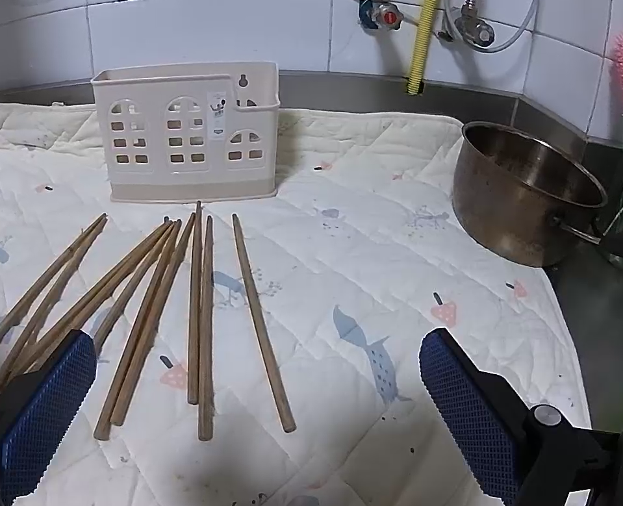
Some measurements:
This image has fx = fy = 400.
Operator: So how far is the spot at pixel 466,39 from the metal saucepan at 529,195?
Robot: 0.258 meters.
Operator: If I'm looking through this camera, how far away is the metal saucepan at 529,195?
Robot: 0.335 meters.
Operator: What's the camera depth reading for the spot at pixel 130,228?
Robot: 0.381 meters.
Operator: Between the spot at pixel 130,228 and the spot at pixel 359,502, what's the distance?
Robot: 0.330 meters.
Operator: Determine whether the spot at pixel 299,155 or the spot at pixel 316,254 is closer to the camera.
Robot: The spot at pixel 316,254.
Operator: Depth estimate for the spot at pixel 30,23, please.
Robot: 0.389 meters.
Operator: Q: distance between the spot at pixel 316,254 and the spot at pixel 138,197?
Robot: 0.212 meters.
